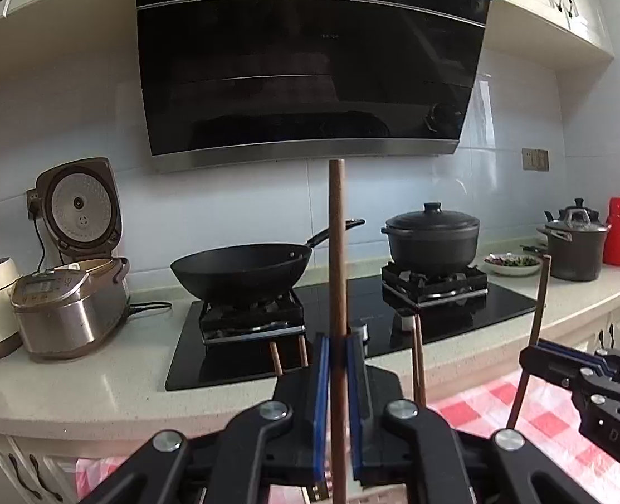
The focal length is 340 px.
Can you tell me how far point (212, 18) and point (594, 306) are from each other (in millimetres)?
1096

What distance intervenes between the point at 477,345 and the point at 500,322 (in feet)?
0.391

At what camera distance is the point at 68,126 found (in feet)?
2.687

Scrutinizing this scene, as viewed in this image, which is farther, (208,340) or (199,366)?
(208,340)

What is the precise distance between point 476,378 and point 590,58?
1.372m

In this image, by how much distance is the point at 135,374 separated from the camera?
0.545 meters

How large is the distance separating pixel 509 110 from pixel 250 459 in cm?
146.7

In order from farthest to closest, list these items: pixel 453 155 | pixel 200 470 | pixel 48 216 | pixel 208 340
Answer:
pixel 453 155 → pixel 48 216 → pixel 208 340 → pixel 200 470

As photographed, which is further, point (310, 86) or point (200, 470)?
point (310, 86)

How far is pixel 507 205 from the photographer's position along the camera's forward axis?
1.193m

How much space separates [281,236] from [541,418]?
82.5 centimetres

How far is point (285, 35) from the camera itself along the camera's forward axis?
684 millimetres

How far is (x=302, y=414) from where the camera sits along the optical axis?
8.1 cm

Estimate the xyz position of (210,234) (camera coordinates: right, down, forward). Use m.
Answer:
(-0.291, -0.050, 0.982)

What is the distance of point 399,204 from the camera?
42.95 inches

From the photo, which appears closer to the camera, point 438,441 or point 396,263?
point 438,441

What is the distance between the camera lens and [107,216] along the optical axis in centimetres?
81.4

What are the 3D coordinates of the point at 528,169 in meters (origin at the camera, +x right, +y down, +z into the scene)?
(0.892, -0.347, 1.185)

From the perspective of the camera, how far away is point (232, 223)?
98.9cm

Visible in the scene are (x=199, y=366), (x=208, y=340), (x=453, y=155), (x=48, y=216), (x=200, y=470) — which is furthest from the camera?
(x=453, y=155)

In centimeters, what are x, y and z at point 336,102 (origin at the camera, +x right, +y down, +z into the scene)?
(6.4, -38.5, 82.7)

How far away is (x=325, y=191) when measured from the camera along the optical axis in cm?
103.1

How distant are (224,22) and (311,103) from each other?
12.04 inches
